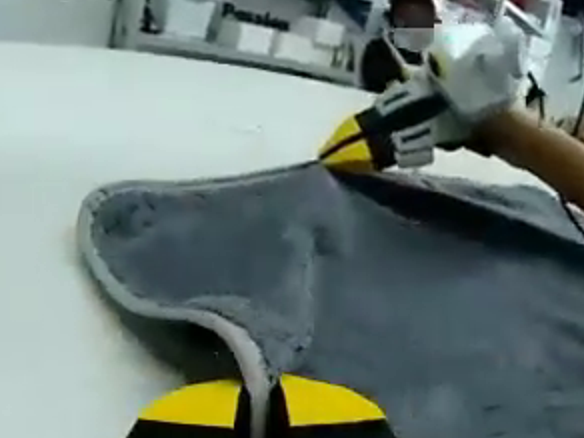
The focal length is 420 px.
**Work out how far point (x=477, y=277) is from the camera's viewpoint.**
Depth: 11.1 in.

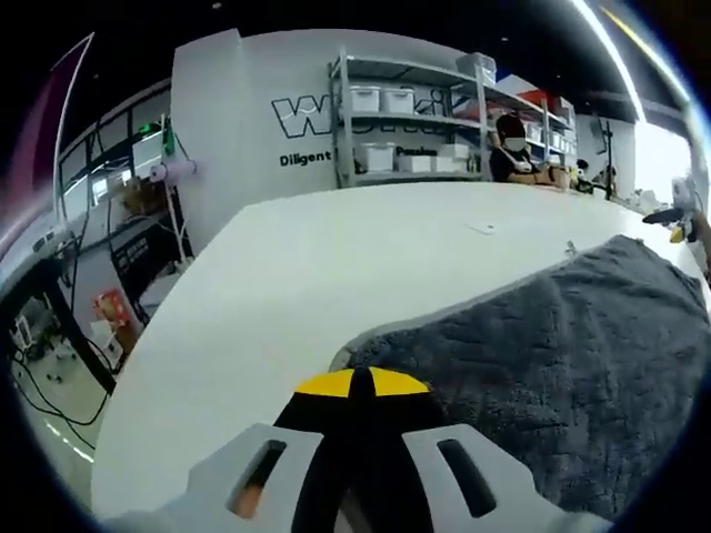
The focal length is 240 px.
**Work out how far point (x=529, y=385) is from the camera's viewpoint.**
Depth: 3.4 in.

